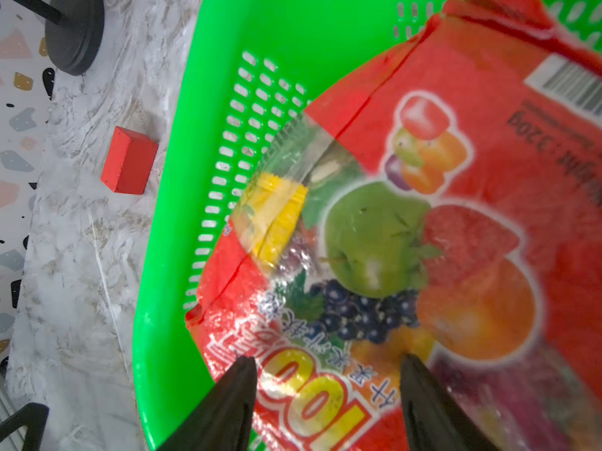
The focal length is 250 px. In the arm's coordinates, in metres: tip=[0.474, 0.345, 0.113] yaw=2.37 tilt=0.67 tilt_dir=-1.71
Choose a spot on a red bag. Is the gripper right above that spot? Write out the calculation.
Red bag: pixel (480, 195)
Spot straight below the gripper: (333, 366)
Error right in the picture ≈ 0.052 m
Error up in the picture ≈ 0.060 m
Picture right, in the arm's axes = (cos(yaw), sin(yaw)) = (cos(2.37), sin(2.37)) = (-0.717, 0.697)
Picture up, in the arm's axes = (-sin(yaw), cos(yaw)) = (-0.697, -0.717)
Move = error right · picture right + error up · picture up = 0.052 · (-0.717, 0.697) + 0.060 · (-0.697, -0.717) = (-0.079, -0.007) m
Target = tip + move = (0.474, 0.345) + (-0.079, -0.007) = (0.395, 0.338) m
Distance to move = √((-0.079)² + (-0.007)²) = 0.079 m
Lined up (within 0.02 m)? 0.079 ≥ 0.02, so no
